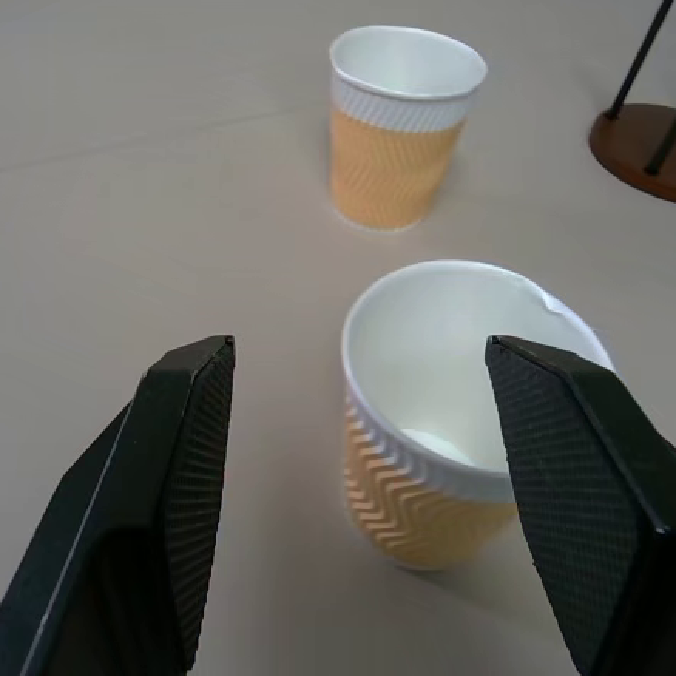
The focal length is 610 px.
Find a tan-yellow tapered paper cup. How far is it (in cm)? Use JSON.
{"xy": [398, 159], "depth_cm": 28.8}
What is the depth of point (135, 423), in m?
0.071
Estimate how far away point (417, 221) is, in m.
0.337
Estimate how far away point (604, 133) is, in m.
0.403
